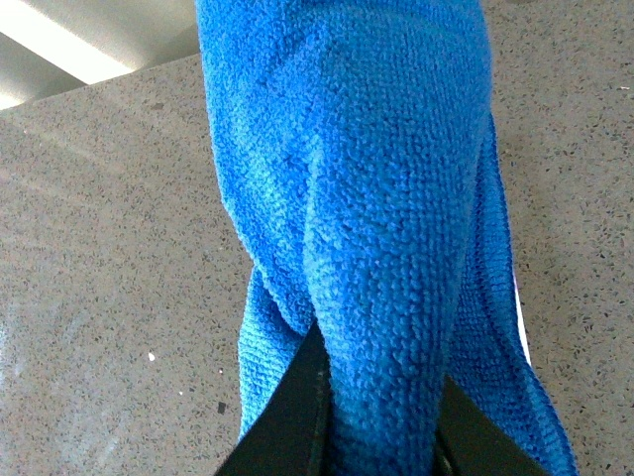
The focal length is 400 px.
How far back from the lens is the spot at pixel [332, 293]? Answer in centimetres. Return JSON.
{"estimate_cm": 6.6}
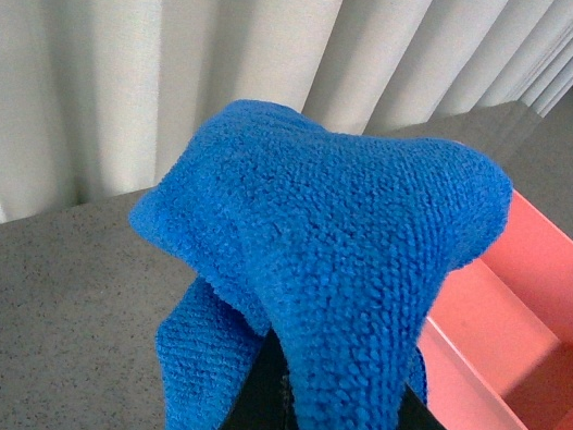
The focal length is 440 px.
How far back from the lens is the spot at pixel [158, 163]? Answer in centimetres. Return JSON.
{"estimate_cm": 52.2}
